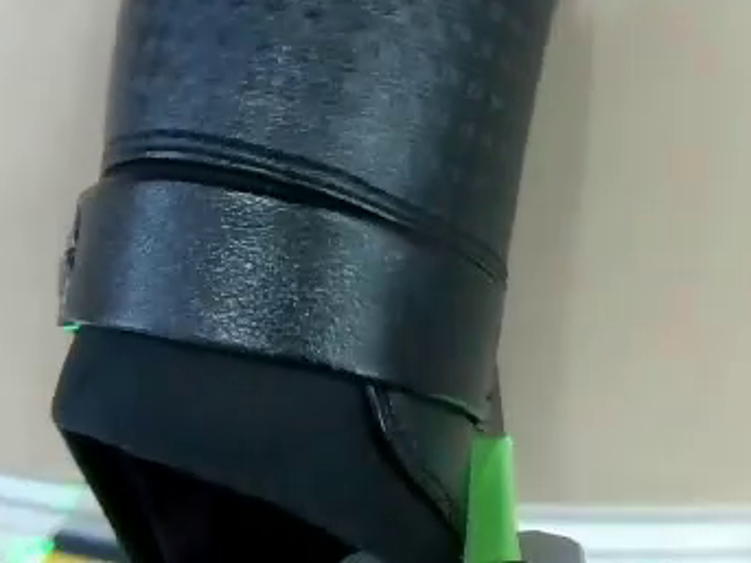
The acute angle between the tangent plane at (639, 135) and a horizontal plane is 0°.
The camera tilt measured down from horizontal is 57°.
